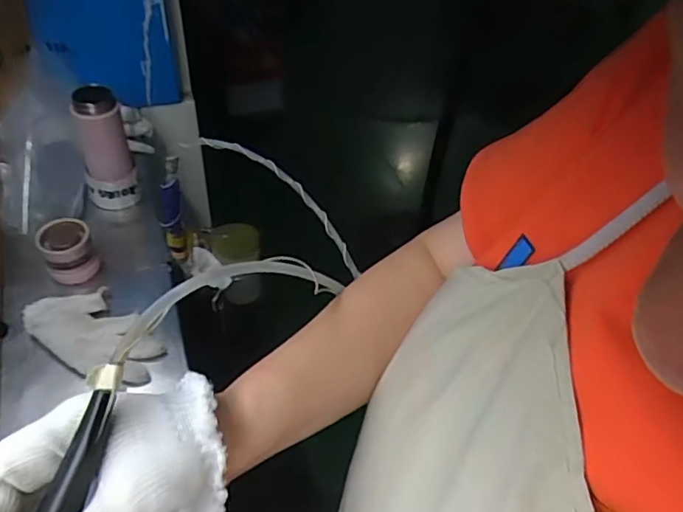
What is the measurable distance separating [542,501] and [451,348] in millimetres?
84

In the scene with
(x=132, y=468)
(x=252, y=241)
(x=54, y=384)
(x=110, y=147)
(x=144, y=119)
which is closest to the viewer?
(x=132, y=468)

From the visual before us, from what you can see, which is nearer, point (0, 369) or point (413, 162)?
point (0, 369)

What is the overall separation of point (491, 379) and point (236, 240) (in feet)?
2.354

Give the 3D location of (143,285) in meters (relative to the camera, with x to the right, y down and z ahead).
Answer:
(-0.281, 0.041, 0.791)

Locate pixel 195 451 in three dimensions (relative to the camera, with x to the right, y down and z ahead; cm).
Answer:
(-6.7, 9.0, 25.5)

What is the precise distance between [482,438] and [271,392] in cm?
12.2

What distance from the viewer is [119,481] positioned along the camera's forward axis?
9.37 inches

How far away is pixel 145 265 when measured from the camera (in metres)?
0.818

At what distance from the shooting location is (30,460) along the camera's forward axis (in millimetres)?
234

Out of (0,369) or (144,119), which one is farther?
(144,119)

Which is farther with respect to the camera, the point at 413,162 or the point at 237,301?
the point at 413,162

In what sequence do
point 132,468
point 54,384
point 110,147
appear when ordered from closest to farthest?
point 132,468, point 54,384, point 110,147

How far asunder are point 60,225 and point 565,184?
71.6 cm

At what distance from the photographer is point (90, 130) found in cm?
79.0

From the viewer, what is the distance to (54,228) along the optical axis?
30.23 inches

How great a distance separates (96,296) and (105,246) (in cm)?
19.9

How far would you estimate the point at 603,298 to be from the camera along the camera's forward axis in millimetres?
204

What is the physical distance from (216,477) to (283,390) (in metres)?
0.059

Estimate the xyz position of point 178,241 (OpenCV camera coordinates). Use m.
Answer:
(-0.236, -0.021, 0.806)

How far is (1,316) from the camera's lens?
2.422 feet

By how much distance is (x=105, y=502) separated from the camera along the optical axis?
0.234 meters

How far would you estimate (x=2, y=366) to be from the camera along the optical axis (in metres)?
0.691
